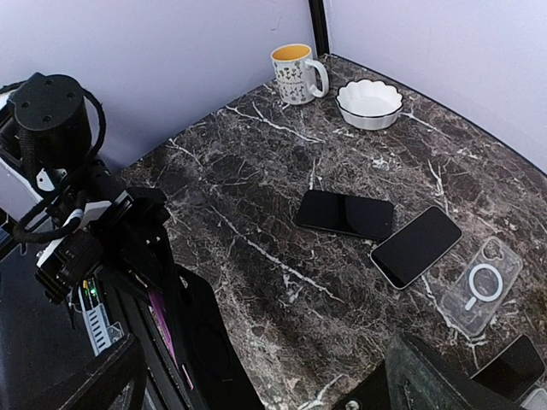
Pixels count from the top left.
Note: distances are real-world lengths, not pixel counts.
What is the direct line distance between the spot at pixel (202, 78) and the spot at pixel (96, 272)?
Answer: Approx. 59.8 cm
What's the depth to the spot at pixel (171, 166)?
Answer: Approx. 60.7 cm
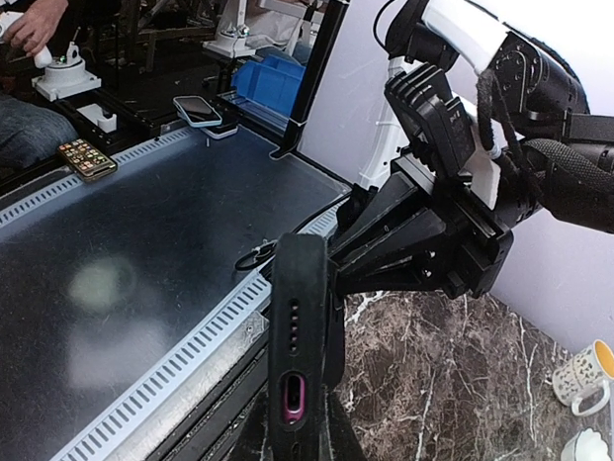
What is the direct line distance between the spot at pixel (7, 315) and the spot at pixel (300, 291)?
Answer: Approx. 44.7 cm
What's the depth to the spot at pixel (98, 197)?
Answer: Approx. 48.8 cm
